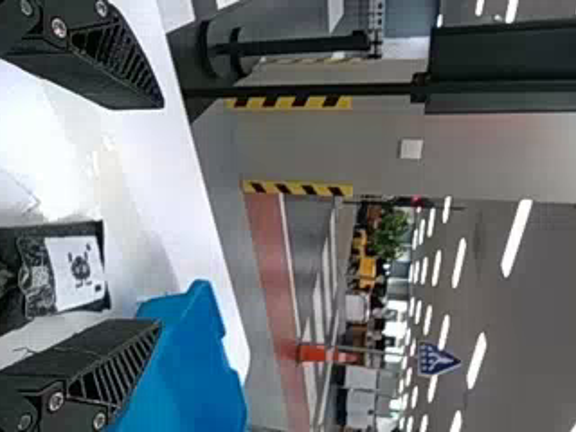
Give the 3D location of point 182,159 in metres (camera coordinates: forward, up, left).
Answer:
(0.557, 0.080, 0.148)

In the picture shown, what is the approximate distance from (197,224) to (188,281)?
0.089m

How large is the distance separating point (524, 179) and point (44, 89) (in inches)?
100.94

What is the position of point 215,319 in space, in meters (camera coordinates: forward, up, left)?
(0.506, -0.134, 0.093)

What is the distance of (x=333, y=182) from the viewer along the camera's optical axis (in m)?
2.625

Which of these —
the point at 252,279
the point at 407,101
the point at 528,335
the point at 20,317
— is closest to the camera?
the point at 20,317

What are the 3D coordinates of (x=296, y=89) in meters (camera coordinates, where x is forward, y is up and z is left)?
(1.537, 0.502, -0.033)

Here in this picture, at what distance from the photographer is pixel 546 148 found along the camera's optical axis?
216.2cm

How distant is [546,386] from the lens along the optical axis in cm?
361.3

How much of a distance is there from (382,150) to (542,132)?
0.890m

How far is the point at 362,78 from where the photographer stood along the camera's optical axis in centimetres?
246.4

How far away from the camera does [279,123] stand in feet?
8.058

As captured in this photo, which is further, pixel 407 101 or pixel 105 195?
pixel 407 101

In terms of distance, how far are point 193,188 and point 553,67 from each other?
140.5cm

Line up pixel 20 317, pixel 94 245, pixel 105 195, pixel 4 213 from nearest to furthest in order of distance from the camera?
1. pixel 20 317
2. pixel 4 213
3. pixel 94 245
4. pixel 105 195

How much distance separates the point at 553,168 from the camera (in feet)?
7.274

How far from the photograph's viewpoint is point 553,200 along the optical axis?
233.6cm

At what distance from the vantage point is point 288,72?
2674mm

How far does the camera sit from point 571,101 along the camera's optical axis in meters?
1.432

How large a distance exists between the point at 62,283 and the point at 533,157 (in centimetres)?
253.2

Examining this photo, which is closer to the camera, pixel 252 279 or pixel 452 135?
pixel 452 135

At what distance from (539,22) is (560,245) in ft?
9.760

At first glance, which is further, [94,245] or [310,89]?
[310,89]
